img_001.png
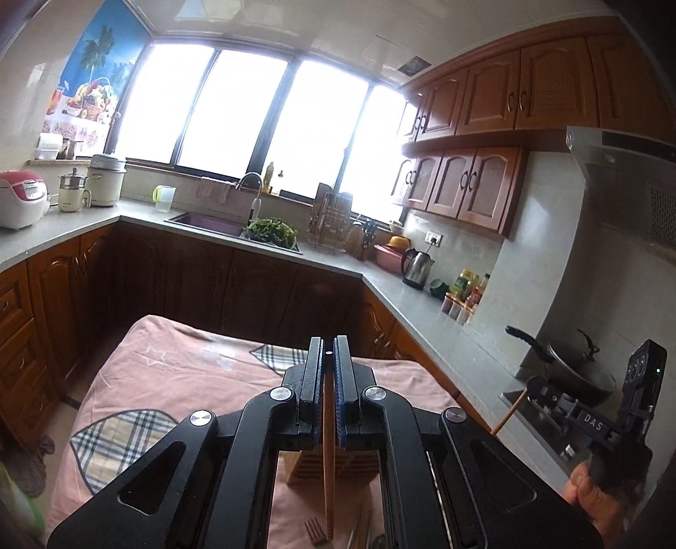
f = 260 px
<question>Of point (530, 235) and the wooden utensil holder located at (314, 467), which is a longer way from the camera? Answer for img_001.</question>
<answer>Point (530, 235)</answer>
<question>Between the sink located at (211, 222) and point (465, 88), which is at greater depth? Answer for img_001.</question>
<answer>The sink located at (211, 222)</answer>
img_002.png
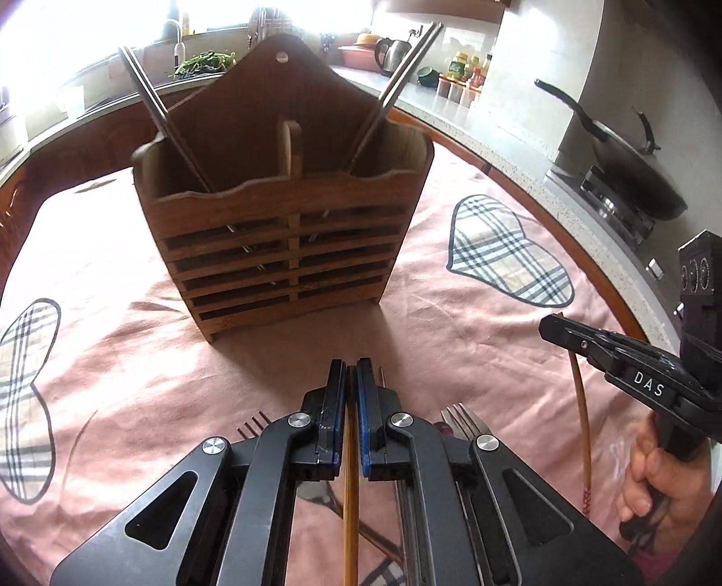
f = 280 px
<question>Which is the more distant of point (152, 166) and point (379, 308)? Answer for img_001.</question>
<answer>Point (152, 166)</answer>
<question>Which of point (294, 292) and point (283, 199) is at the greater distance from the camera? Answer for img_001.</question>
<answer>Point (283, 199)</answer>
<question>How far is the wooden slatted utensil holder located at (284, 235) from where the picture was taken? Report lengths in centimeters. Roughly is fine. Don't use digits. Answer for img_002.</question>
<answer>Fourteen centimetres</answer>
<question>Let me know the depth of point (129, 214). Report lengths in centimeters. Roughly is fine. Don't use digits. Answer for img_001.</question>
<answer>One hundred thirteen centimetres</answer>
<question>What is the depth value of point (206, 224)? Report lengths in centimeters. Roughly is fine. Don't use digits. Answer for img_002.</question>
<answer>Eleven centimetres</answer>
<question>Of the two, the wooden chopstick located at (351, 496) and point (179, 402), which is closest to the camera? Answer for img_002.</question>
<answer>The wooden chopstick located at (351, 496)</answer>
